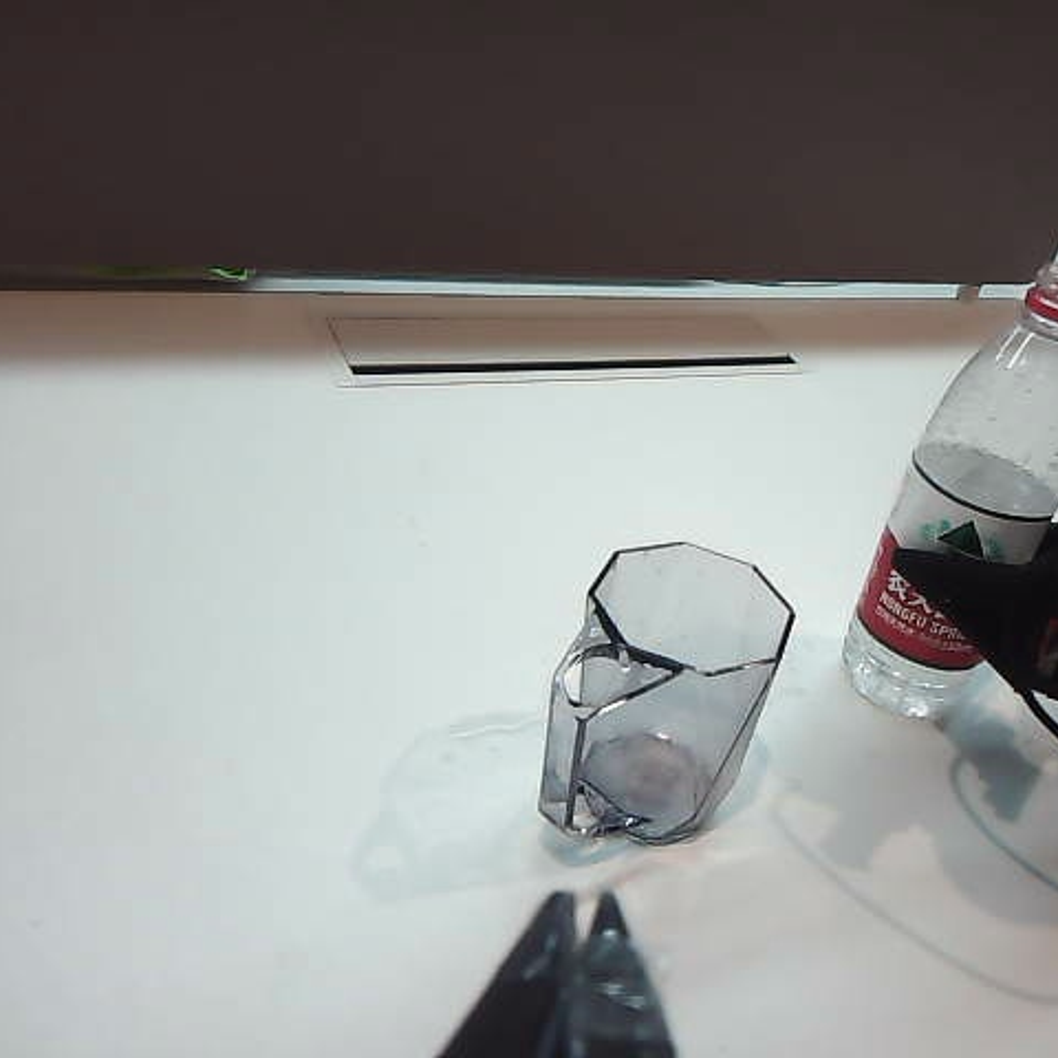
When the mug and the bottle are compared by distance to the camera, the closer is the mug.
